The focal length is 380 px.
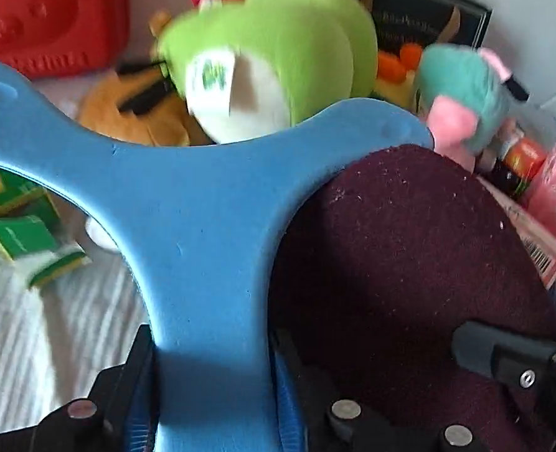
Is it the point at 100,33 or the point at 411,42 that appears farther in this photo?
the point at 411,42

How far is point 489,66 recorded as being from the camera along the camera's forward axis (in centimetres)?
29.0

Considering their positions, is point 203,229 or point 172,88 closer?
point 203,229

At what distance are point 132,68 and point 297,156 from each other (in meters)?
0.123

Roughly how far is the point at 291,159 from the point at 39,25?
1.306 feet

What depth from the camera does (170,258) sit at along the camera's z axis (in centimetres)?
11.9

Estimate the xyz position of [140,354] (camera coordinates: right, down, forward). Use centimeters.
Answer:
(-3.7, 3.5, 9.5)

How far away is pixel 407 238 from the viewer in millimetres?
134

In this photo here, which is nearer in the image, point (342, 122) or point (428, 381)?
point (428, 381)

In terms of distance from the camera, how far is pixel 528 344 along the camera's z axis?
98 millimetres

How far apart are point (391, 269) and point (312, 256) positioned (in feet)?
0.097

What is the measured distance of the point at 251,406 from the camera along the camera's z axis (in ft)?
0.323

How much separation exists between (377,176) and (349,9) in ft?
0.669

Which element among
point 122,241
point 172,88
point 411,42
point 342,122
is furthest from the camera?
point 411,42

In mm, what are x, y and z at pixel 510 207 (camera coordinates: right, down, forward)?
(199, -17, 281)

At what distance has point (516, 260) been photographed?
0.406 feet

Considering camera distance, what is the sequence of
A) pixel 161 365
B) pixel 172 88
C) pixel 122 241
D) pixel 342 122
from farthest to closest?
pixel 172 88 → pixel 342 122 → pixel 122 241 → pixel 161 365

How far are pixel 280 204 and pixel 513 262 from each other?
0.301 feet

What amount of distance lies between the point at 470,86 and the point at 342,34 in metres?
0.128

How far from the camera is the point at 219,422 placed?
0.094 m

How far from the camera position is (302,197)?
14.3 cm

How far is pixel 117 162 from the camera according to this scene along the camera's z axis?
0.435ft

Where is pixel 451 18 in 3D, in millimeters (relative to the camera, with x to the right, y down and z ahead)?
(245, -273, 421)
